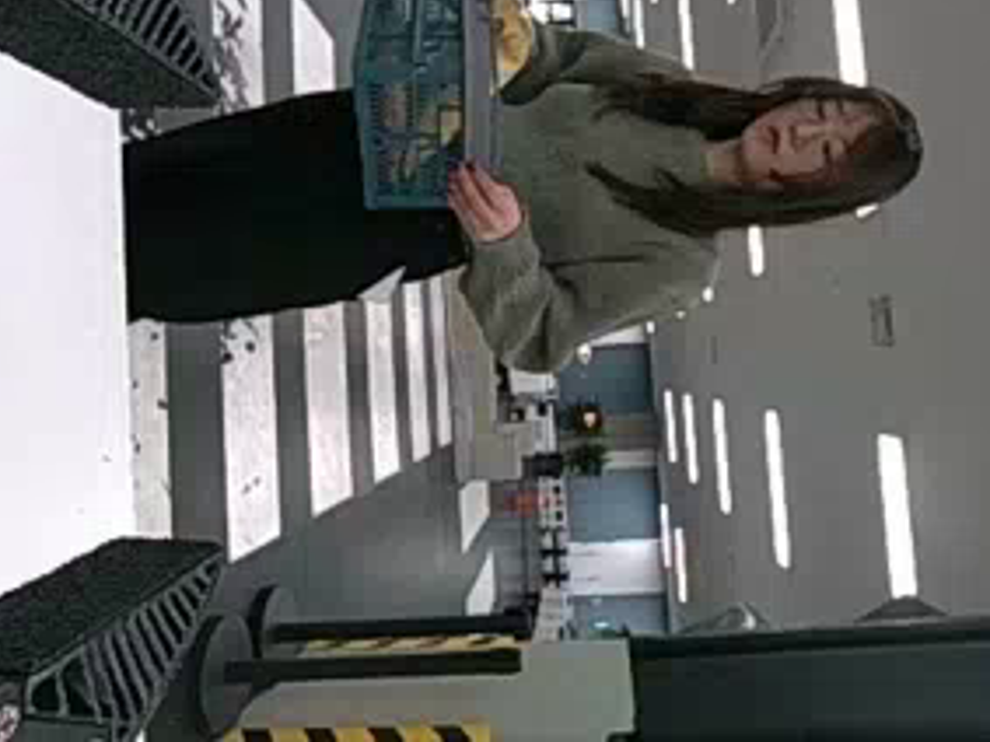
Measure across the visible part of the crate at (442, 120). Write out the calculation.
True span ≈ 16.9 cm
Edges: (354, 89), (490, 81)
Span in pixels = √((490 - 354)² + (89 - 81)²) = 136 px
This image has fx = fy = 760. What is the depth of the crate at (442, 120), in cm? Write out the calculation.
Depth = focal length · true span / span in pixels = 760 · 16.9 / 136 = 94.4 cm
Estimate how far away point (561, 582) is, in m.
10.733
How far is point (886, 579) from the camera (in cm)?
406.8
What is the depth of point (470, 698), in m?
2.347
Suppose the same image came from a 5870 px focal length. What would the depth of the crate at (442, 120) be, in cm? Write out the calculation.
Depth = focal length · true span / span in pixels = 5870 · 16.9 / 136 = 729.4 cm
